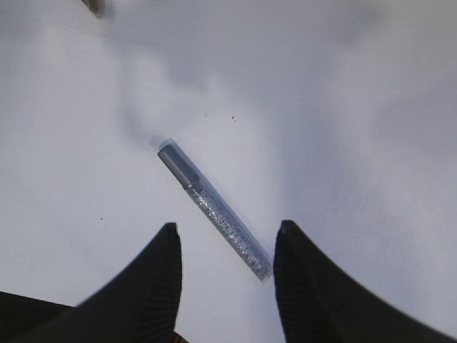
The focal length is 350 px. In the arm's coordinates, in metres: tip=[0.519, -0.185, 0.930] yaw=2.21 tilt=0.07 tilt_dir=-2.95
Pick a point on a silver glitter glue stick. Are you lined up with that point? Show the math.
Silver glitter glue stick: pixel (215, 211)
Going straight down, the gripper lands at: (216, 127)
Offset right in the image ≈ -0.002 m
Offset up in the image ≈ -0.058 m
Image right, in the arm's axes = (cos(yaw), sin(yaw)) = (cos(2.21), sin(2.21)) = (-0.597, 0.803)
Image up, in the arm's axes = (-sin(yaw), cos(yaw)) = (-0.803, -0.597)
Move = offset right × image right + offset up × image up = -0.002 × (-0.597, 0.803) + (-0.058) × (-0.803, -0.597) = (0.048, 0.033) m
New position = tip + move = (0.519, -0.185) + (0.048, 0.033) = (0.567, -0.152) m
Distance to move = √(0.048² + 0.033²) = 0.058 m
Lined up (within 0.02 m)? 0.058 ≥ 0.02, so no
